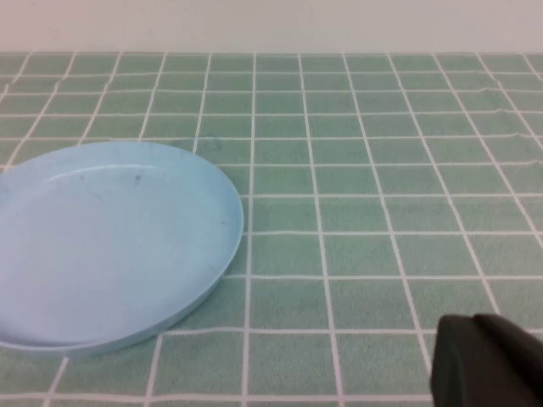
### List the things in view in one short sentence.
There is a light blue dish, a green surface with white lines, a pale backdrop and a dark part at the bottom right.

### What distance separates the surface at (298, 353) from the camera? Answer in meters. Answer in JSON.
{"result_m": 0.282}

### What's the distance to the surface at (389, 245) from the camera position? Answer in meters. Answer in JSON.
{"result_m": 0.347}

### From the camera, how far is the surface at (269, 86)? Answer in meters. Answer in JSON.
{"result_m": 0.523}

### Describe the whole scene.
A shallow, light blue dish sits on the left side of a green surface marked with white lines. The rest of the surface is mostly empty, with a pale wall or backdrop behind it. A dark part, likely of the gripper, shows in the bottom right corner.

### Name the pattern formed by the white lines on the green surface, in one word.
Grid

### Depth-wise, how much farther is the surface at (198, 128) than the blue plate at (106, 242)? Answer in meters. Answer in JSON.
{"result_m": 0.113}

